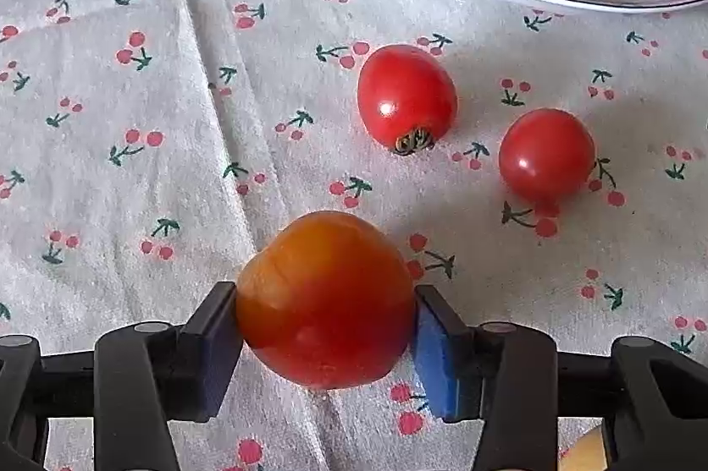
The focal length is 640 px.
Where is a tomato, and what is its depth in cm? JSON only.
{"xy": [328, 299], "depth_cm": 12.5}
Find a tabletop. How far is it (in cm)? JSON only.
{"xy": [78, 90], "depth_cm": 21.8}
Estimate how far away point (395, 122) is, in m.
0.183
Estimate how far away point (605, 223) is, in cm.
18.2
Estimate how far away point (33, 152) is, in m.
0.204
